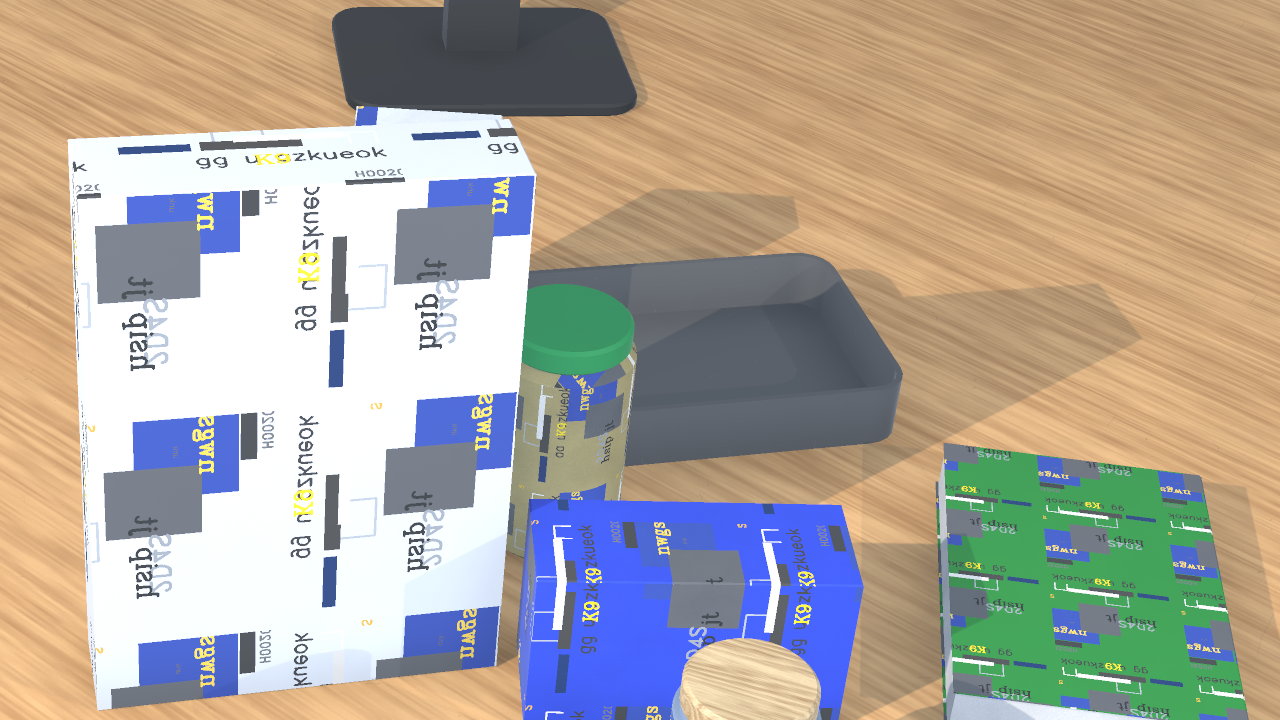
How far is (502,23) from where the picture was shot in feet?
5.961

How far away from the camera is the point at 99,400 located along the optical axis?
1087mm

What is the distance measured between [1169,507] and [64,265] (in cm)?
71.3

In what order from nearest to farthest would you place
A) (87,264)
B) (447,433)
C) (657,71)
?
1. (87,264)
2. (447,433)
3. (657,71)

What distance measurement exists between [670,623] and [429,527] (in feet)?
0.424

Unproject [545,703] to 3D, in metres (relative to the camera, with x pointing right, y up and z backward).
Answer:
(-0.048, -0.174, -1.201)

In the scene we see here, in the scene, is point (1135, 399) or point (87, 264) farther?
point (1135, 399)

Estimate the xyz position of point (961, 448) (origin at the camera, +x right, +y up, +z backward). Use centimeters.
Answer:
(19.1, -5.2, -140.4)

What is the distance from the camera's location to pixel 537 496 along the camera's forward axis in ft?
4.235

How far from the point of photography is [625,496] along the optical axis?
1382mm

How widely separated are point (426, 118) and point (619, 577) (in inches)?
13.69

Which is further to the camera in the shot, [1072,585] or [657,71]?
[657,71]

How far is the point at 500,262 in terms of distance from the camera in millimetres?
1105

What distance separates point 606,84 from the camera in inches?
70.85

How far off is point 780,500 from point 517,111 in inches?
19.10

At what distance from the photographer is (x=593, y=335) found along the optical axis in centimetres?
125.9

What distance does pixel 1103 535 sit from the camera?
1345mm
